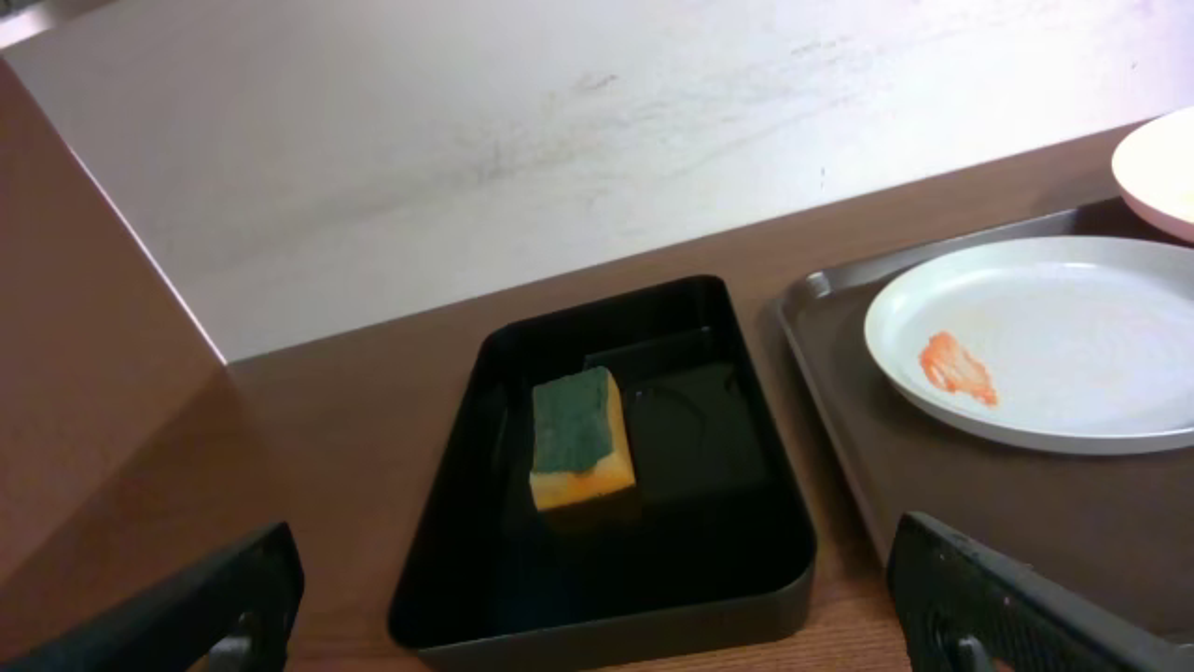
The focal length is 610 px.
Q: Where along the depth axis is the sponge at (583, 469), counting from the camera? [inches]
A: 13.1 inches from the camera.
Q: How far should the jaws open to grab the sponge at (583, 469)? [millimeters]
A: The sponge at (583, 469): about 53 millimeters.
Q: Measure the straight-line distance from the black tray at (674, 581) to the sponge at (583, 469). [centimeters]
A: roughly 7.7 centimeters
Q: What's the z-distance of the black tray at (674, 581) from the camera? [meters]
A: About 0.286 meters from the camera.
